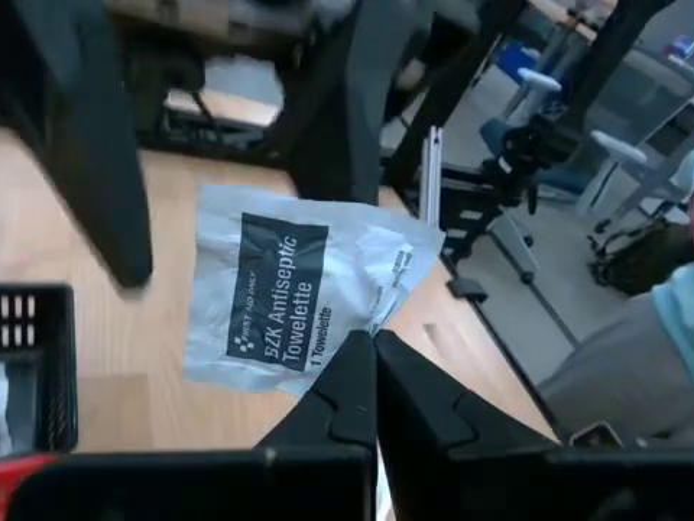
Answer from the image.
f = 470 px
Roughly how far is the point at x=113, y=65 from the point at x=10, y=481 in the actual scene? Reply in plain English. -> Measured point to point, the point at x=113, y=65 and the point at x=10, y=481 are 21.3 centimeters apart.
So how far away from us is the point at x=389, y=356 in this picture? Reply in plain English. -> The camera sees the point at x=389, y=356 at a depth of 9.0 centimeters.
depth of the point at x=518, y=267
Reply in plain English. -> The point at x=518, y=267 sits 249.0 centimeters from the camera.
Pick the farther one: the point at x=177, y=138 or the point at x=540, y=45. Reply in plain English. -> When the point at x=177, y=138 and the point at x=540, y=45 are compared by camera distance, the farther is the point at x=540, y=45.
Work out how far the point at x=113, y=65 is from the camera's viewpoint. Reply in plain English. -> The estimated depth of the point at x=113, y=65 from the camera is 8.7 centimeters.
